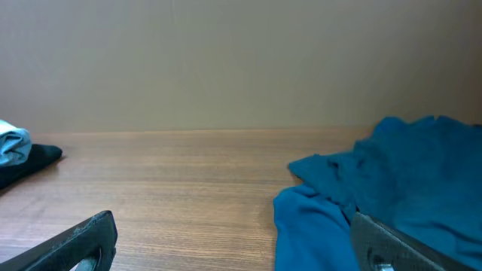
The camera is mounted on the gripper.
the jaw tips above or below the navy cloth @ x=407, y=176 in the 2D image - Below.
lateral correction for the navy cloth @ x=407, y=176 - Right.
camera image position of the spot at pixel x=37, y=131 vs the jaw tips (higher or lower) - Higher.
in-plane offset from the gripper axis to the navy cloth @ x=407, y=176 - 25 cm right, 14 cm down.
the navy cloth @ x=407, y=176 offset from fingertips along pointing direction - 23 cm.
